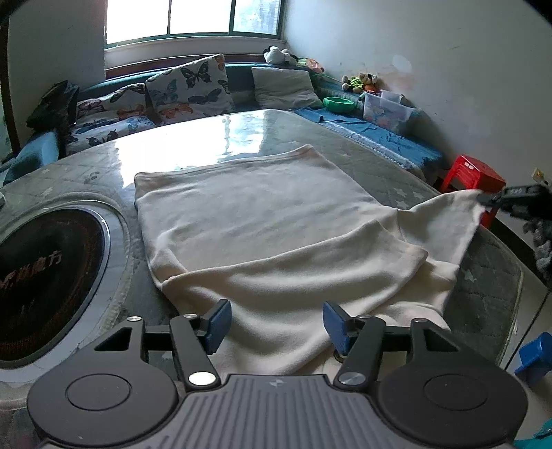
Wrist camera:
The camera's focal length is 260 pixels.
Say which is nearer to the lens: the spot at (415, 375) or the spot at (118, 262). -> The spot at (415, 375).
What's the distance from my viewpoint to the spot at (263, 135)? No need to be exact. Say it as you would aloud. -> Nineteen inches.
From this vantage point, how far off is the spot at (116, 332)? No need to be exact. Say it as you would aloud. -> Three inches.
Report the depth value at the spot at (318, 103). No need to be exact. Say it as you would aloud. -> Seventy-six inches.
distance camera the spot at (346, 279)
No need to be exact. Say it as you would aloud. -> Eight inches.
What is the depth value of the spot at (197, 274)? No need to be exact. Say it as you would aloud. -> Seven inches.
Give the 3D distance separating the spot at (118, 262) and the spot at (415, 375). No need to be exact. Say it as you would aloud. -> Ten inches.
